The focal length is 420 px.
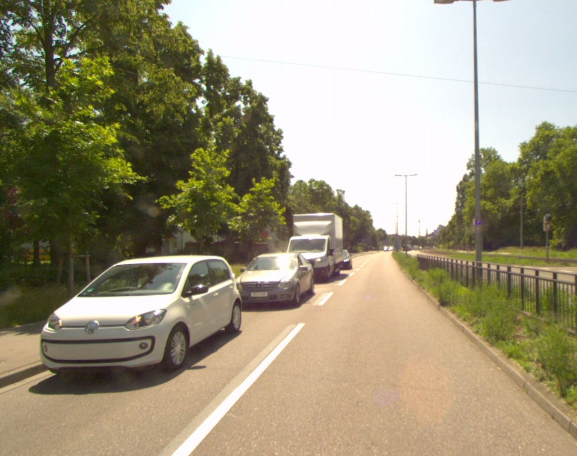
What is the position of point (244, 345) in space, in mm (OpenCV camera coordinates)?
(-700, 2082, 7618)

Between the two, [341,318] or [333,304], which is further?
[333,304]

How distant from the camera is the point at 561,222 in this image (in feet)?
196

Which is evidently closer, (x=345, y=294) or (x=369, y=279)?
(x=345, y=294)

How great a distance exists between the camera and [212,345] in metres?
7.47

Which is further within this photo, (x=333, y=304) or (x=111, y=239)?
(x=111, y=239)

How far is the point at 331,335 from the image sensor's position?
7.89 metres

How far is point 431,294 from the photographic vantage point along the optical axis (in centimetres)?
1175

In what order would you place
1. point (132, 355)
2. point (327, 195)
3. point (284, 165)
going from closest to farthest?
1. point (132, 355)
2. point (284, 165)
3. point (327, 195)

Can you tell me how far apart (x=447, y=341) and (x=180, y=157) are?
2462cm

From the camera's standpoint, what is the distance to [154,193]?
88.3ft

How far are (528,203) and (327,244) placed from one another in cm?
6027

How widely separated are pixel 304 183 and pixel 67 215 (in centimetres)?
5675

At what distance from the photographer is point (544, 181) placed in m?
62.3

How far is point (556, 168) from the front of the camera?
60.7m

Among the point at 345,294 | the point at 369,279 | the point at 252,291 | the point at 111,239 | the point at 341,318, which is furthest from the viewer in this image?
the point at 111,239

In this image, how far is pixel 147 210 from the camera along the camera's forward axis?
25.3m

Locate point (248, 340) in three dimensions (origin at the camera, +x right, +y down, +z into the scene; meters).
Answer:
(-0.66, 2.07, 7.92)

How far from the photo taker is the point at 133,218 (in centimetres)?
2407

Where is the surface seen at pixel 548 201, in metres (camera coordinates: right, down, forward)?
(40.53, -4.27, 60.23)

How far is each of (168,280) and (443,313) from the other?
578 cm

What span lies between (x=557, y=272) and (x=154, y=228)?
915 inches

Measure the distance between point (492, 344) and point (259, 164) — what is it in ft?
107
